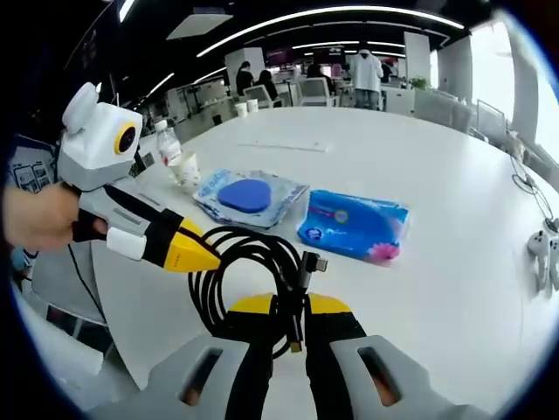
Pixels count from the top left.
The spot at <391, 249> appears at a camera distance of 18.4 centimeters.
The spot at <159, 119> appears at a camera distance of 381.8 centimeters.
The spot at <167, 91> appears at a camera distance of 357.4 centimeters.
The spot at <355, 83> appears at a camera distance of 201.5 centimeters.
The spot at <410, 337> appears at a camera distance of 11.9 centimeters.
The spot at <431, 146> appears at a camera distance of 40.9 centimeters.
